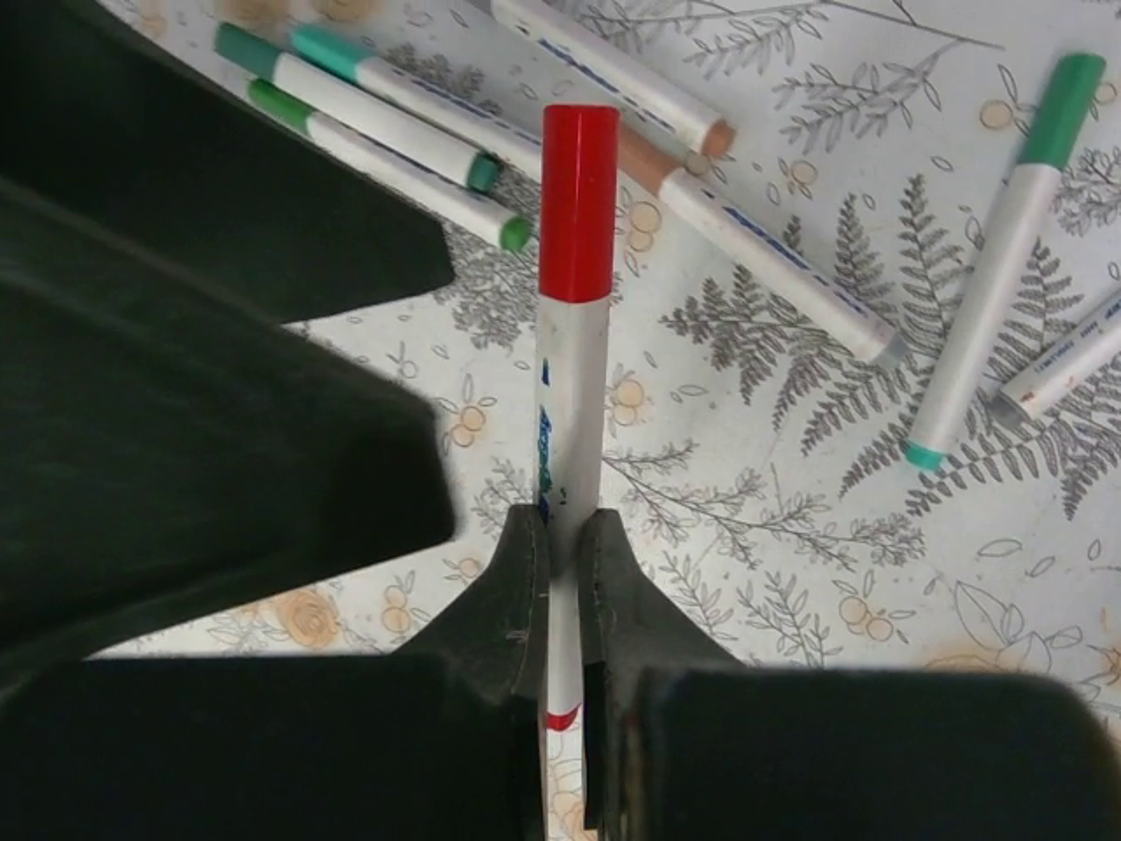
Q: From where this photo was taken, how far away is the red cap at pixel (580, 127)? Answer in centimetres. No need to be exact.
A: 12 centimetres.
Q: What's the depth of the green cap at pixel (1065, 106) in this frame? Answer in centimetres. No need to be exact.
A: 21 centimetres.
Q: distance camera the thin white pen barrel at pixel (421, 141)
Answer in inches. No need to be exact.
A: 10 inches.
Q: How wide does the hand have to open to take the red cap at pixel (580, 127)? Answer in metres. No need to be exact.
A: 0.01 metres.
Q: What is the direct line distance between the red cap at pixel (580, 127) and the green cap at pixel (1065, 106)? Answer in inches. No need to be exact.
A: 7 inches.
